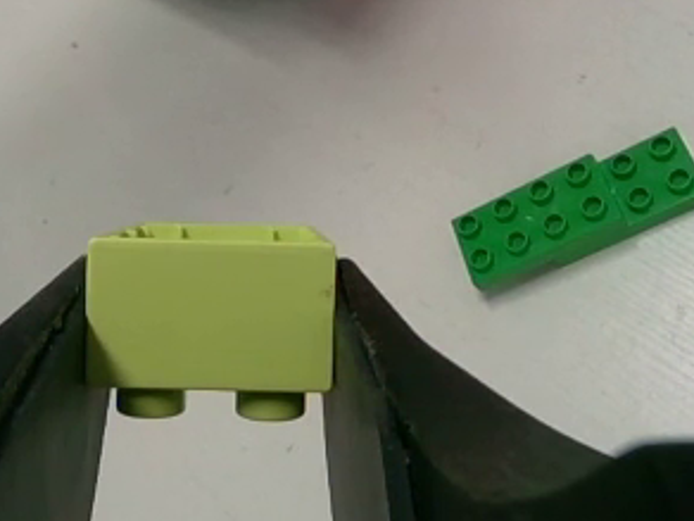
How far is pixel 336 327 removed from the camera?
124mm

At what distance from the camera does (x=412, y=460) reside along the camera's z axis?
0.077 metres

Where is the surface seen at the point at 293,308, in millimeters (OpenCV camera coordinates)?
(-7, 6, 124)

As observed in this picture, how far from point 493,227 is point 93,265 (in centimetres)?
28.3

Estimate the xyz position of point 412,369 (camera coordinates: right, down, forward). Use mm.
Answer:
(7, 11, 100)

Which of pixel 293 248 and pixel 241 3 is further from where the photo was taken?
pixel 241 3

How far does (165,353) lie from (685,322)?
27.6 cm

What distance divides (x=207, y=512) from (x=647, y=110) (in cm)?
25.9

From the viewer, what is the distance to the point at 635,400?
14.01 inches

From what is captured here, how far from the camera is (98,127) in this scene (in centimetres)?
56.6

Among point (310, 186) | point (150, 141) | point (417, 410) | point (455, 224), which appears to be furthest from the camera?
point (150, 141)

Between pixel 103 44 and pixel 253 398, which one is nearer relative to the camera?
pixel 253 398

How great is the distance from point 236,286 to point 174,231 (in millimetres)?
18

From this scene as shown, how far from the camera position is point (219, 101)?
0.520 metres

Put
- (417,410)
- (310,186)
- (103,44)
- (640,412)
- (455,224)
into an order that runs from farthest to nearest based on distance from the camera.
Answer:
1. (103,44)
2. (310,186)
3. (455,224)
4. (640,412)
5. (417,410)

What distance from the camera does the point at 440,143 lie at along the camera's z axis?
1.432ft

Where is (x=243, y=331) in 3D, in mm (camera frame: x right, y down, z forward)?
(-14, 9, 124)

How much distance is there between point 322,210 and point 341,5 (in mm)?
121

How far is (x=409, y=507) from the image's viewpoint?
0.071m

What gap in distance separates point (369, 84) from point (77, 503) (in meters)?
0.377

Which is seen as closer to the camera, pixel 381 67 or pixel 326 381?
pixel 326 381

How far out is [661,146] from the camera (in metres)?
0.375

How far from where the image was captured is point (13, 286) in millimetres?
552
